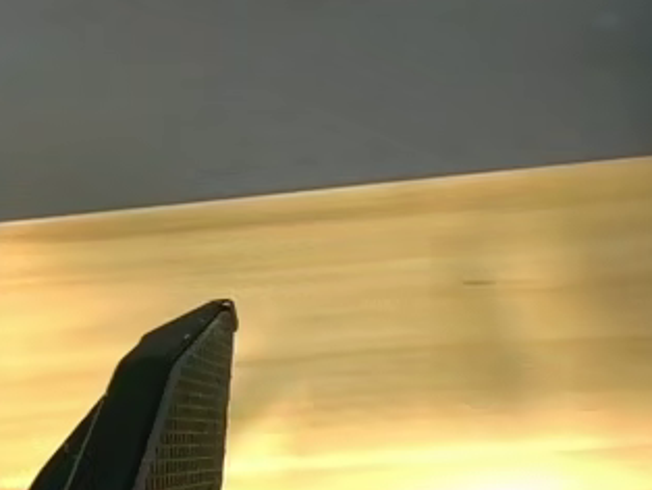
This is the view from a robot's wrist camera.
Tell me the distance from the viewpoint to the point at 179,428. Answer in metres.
About 0.100 m
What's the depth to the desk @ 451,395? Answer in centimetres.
About 24.7 cm
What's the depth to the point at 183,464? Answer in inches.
About 4.0 in
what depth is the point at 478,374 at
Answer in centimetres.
About 24.9 cm
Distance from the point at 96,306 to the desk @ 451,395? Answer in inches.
About 4.9 in
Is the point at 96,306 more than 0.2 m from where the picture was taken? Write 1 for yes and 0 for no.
1
